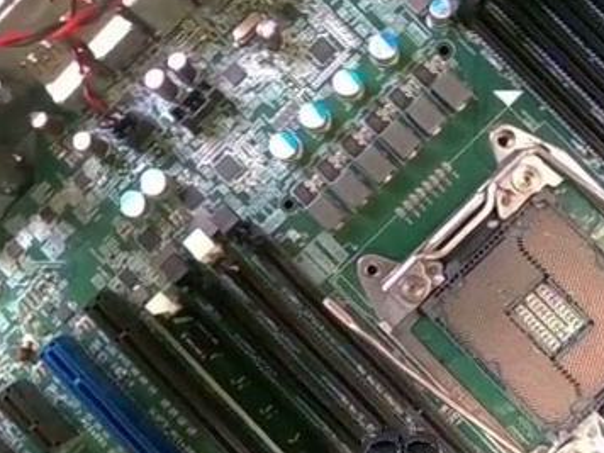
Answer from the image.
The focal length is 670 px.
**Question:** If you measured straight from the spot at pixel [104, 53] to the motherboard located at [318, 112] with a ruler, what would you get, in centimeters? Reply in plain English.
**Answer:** The estimated distance from the motherboard located at [318, 112] to the spot at pixel [104, 53] is 6.4 centimeters.

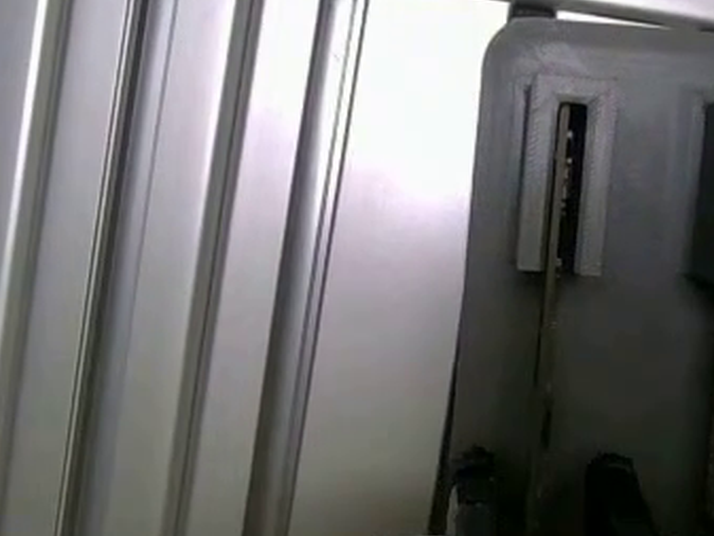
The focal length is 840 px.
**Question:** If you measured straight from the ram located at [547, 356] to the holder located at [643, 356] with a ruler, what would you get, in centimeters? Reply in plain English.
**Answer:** The estimated distance from the holder located at [643, 356] to the ram located at [547, 356] is 2.1 centimeters.

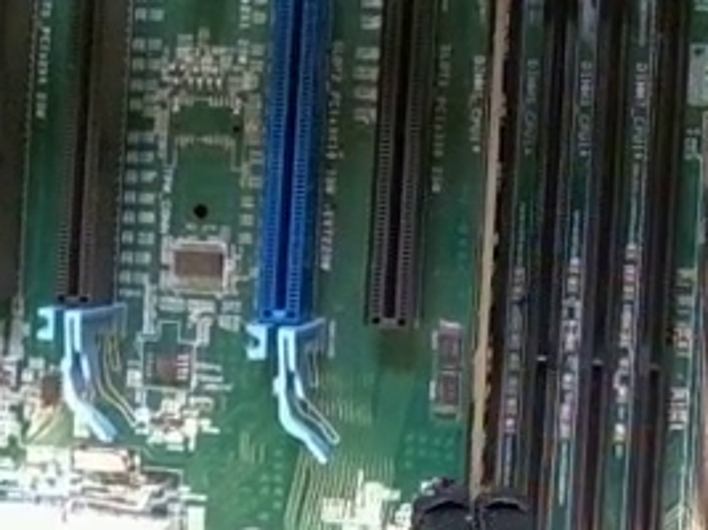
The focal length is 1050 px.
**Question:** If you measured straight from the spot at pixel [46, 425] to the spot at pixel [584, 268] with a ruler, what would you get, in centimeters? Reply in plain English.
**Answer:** The estimated distance from the spot at pixel [584, 268] to the spot at pixel [46, 425] is 11.2 centimeters.

